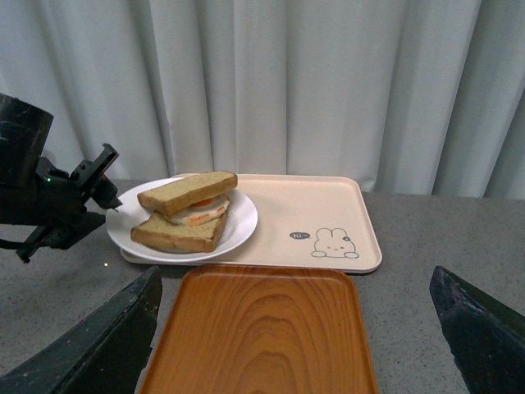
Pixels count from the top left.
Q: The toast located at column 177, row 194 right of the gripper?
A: nope
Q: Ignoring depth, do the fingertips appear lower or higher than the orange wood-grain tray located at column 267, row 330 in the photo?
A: higher
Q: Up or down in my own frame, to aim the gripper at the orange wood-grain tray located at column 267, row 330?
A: down
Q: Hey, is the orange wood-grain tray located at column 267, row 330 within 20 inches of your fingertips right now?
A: yep
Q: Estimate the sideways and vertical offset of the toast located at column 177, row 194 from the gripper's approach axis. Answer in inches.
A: left: 5.4 inches and down: 6.7 inches
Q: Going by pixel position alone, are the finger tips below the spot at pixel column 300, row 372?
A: nope
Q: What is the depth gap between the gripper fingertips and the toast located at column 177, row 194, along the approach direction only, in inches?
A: 14.0 inches
